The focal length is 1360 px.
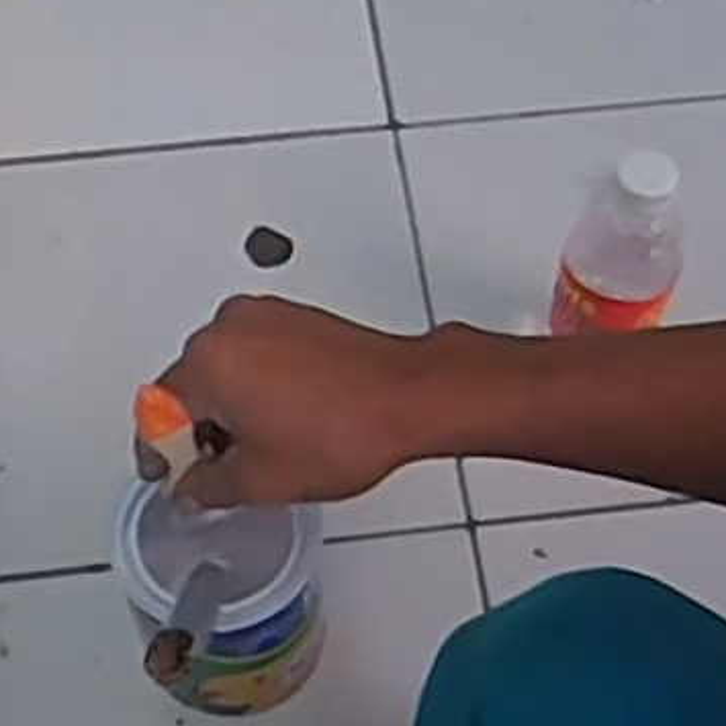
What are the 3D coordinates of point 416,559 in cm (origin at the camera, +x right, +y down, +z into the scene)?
(3.0, 11.3, 77.3)

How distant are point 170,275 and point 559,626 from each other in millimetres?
453

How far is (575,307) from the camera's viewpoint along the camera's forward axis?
763 mm

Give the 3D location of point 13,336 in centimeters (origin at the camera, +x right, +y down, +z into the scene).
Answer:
(-21.8, -1.6, 84.5)

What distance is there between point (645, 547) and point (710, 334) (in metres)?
0.297

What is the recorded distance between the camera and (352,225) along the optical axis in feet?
2.950

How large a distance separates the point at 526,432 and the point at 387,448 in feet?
0.179

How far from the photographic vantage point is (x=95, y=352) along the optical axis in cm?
84.4

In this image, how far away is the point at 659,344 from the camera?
0.522 m

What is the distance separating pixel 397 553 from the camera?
77.4cm

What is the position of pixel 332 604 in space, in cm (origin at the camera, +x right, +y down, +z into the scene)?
(-1.7, 13.5, 75.2)

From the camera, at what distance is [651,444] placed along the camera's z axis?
0.518 meters

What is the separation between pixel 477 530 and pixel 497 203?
25.3cm

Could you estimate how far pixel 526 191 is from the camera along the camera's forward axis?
93.1cm

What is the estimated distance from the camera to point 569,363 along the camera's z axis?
1.708 ft

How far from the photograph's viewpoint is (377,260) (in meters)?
0.886
